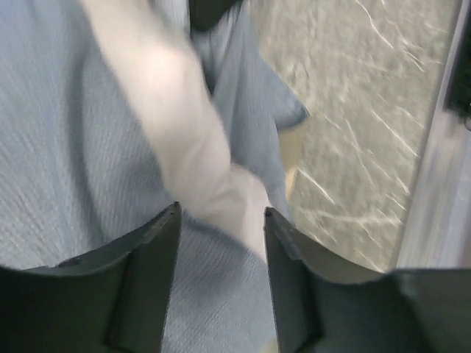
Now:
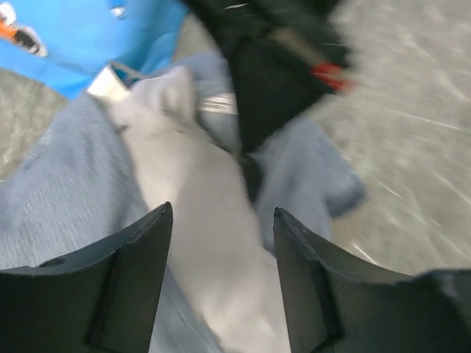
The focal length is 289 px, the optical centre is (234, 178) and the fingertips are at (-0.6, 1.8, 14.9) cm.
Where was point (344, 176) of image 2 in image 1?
[294, 108]
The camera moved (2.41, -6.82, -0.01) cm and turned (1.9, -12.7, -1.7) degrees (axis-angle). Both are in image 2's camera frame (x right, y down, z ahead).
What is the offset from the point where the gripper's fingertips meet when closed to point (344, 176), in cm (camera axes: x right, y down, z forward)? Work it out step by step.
Match in image 1: (294, 108)
Lens distortion: small
Without the rotation = (294, 108) rotated by (-1.9, 12.7, 1.7) degrees = (367, 116)
Disparity in y = 116 - 176 = -60 px
Pixels from centre = 116 - 178 = -62 px
Depth = (focal length * move down - pixels from centre * move ahead) / disparity = (289 * (-6.82) - (-62) * (-0.01)) / (-60) = (-1970.98 - 0.62) / (-60) = -1971.6 / (-60) = 32.9 cm
Right of the camera = (x - centre x) * depth / focal length = (344 - 234) * 32.9 / 289 = 12.5 cm
Down from the camera = (y - centre y) * depth / focal length = (176 - 178) * 32.9 / 289 = -0.2 cm
From the fingertips = (right, down, depth) - fingertips = (12.5, -0.2, 32.9) - (-0.6, 1.8, 14.9) = (13.1, -2.0, 18.0) cm
Is that point where the fingertips would close? no
